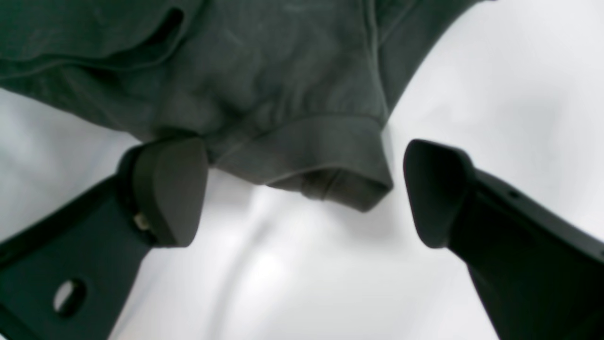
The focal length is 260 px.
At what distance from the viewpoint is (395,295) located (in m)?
0.174

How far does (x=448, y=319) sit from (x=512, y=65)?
178 mm

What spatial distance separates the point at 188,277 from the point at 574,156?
270 millimetres

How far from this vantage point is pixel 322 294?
171 mm

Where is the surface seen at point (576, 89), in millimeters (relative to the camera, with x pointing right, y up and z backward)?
(182, 54, -169)

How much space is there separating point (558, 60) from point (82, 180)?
30.5cm

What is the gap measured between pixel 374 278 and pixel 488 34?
176mm

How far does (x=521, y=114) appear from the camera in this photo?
174mm

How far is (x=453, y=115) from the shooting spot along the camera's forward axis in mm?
175

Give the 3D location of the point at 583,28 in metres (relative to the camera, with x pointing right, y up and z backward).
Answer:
(0.183, 0.092, -0.164)

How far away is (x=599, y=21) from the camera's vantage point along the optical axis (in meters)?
0.163

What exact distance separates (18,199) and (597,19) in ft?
1.237

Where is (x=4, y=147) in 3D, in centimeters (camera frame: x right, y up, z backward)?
(-16.9, 1.3, -14.3)

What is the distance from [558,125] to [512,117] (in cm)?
3.1

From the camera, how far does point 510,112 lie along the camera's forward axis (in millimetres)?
175

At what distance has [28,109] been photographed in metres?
0.140

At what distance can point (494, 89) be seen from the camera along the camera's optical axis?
0.567 ft

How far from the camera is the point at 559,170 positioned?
17.6 centimetres
